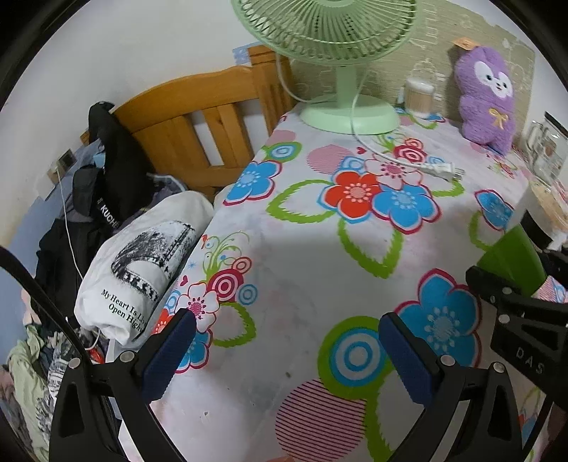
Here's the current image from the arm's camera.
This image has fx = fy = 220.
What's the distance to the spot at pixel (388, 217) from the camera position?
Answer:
18.2 cm
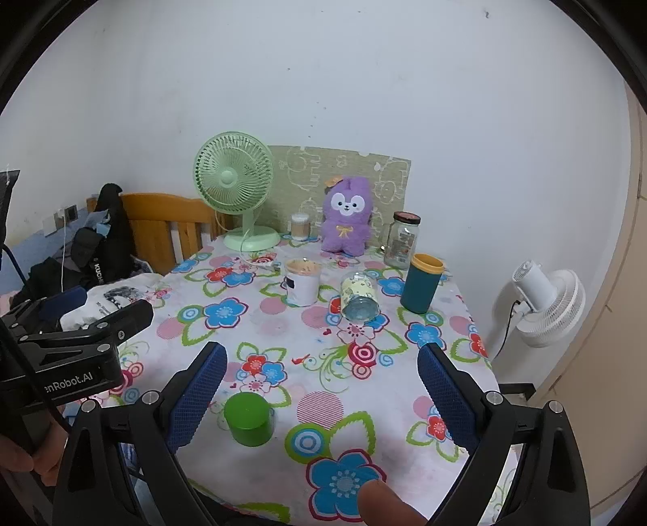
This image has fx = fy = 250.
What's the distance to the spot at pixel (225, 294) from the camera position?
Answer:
48.1 cm
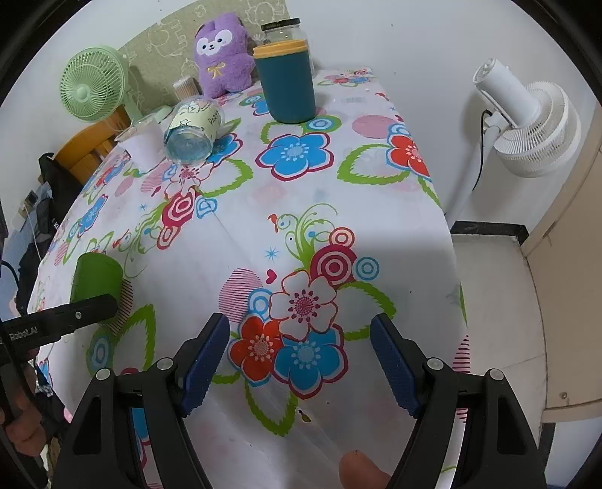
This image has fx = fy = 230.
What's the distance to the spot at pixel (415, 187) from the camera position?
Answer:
16.8 cm
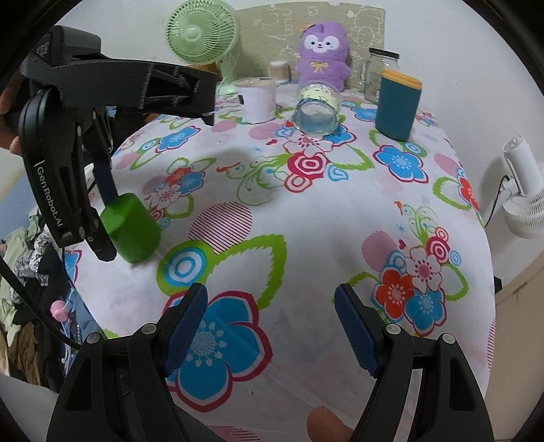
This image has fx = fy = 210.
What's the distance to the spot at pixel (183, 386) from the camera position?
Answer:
10.2 cm
